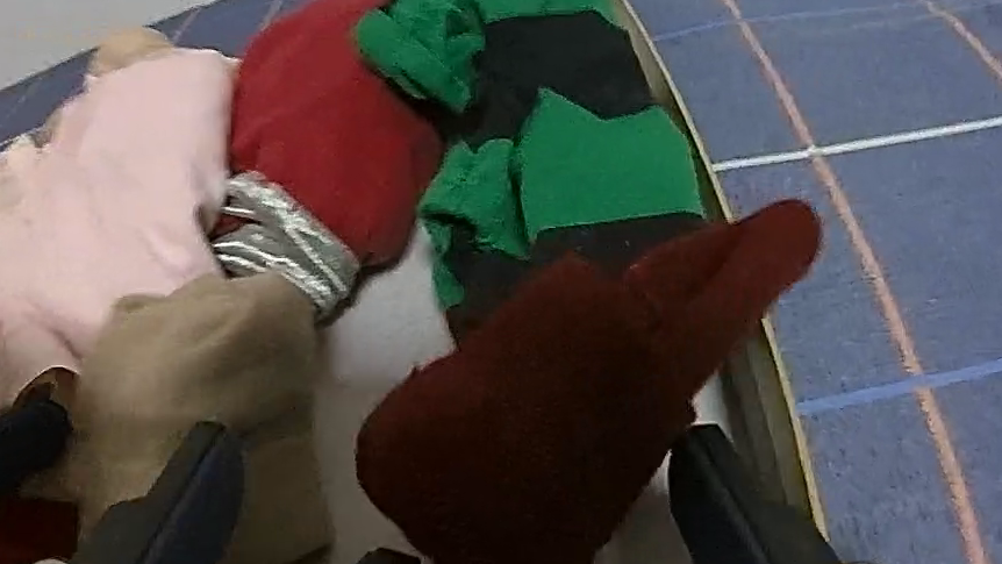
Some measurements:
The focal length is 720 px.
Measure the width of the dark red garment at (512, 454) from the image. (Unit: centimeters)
Looks like 3.7 centimeters.
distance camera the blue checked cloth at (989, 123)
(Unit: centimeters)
That's 18.9 centimeters.
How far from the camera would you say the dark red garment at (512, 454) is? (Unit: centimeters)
About 10.6 centimeters from the camera.
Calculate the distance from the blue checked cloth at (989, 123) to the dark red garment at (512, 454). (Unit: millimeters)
Best guess: 205 millimeters.
